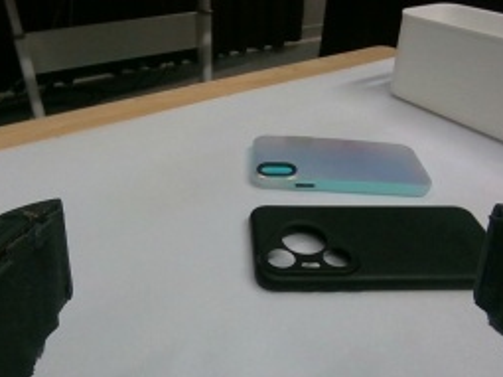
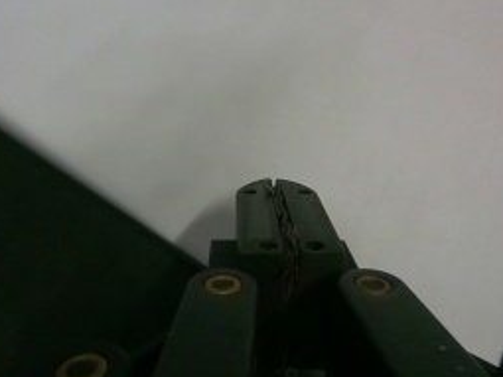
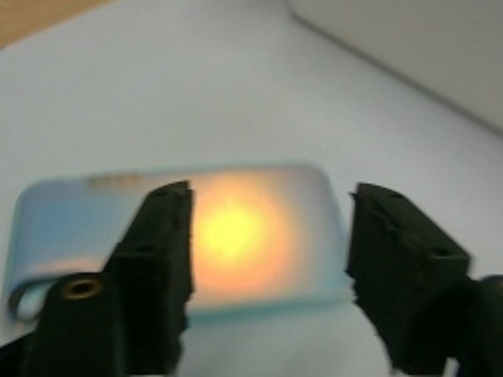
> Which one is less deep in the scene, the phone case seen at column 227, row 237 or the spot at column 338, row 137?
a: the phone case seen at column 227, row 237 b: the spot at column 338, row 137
a: the phone case seen at column 227, row 237
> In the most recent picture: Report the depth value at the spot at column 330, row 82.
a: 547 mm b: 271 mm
b: 271 mm
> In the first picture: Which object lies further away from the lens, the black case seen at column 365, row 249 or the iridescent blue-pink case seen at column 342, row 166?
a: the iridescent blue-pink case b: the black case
a: the iridescent blue-pink case
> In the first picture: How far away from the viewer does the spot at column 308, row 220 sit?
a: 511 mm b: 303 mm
b: 303 mm
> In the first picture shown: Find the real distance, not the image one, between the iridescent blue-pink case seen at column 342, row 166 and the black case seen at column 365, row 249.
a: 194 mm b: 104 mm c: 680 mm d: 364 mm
b: 104 mm
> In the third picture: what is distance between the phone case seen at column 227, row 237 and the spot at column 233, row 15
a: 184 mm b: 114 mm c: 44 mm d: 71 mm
a: 184 mm
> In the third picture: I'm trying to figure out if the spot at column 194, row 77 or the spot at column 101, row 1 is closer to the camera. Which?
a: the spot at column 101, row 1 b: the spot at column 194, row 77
b: the spot at column 194, row 77
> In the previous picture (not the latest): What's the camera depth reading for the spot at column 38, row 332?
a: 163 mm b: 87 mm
b: 87 mm
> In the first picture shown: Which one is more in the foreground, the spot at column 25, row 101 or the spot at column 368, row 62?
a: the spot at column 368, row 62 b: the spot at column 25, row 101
a: the spot at column 368, row 62
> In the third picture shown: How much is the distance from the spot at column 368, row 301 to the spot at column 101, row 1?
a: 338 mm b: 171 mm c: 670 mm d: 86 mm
a: 338 mm
